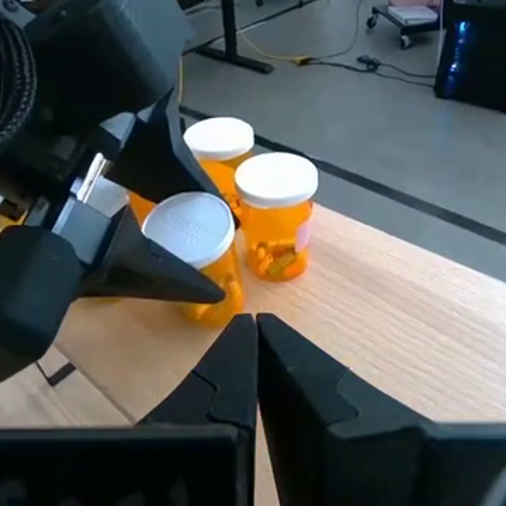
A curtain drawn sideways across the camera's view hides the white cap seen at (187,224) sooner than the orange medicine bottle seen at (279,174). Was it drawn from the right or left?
left

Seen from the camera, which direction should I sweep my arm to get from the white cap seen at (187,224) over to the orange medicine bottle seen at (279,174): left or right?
right

